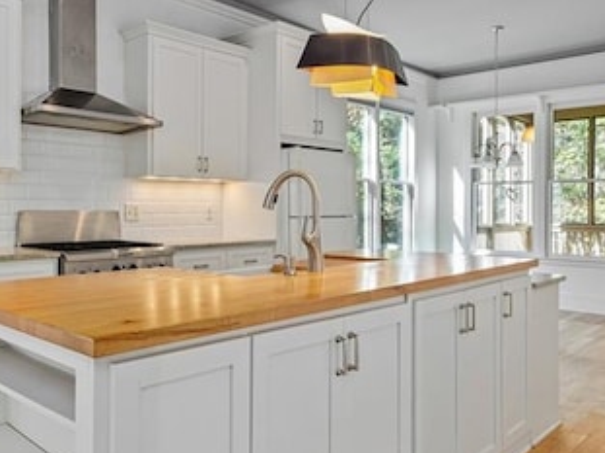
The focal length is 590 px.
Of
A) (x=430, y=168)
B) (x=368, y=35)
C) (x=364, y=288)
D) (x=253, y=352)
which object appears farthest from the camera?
(x=430, y=168)

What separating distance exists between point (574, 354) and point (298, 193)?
2.56m

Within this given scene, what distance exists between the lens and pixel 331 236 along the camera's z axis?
16.3ft

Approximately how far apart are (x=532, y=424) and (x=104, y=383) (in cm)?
252

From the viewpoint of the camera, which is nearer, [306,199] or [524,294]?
[524,294]

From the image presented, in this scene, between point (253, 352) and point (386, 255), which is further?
point (386, 255)

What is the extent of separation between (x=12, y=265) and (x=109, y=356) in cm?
217

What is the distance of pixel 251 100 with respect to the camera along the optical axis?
4.66 meters

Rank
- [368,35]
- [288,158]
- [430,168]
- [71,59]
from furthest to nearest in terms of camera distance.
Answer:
[430,168] → [288,158] → [71,59] → [368,35]

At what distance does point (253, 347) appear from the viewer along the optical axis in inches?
58.1

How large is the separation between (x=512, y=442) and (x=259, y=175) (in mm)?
2619

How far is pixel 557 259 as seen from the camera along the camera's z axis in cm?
707

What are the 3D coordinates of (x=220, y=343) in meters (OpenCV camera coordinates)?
(-0.20, 0.28, 1.40)

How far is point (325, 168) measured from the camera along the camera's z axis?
195 inches

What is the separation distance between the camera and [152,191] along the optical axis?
4334mm

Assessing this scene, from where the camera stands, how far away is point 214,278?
6.85 ft

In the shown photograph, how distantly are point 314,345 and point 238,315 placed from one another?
33 centimetres

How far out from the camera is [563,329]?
5.98m

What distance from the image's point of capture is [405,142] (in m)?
7.53

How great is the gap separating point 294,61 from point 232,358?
3632 mm

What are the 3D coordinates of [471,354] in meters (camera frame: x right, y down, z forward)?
(0.67, 0.51, 2.47)

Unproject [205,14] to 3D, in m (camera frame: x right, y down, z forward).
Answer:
(-0.80, -1.72, 4.70)

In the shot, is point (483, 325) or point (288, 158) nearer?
point (483, 325)
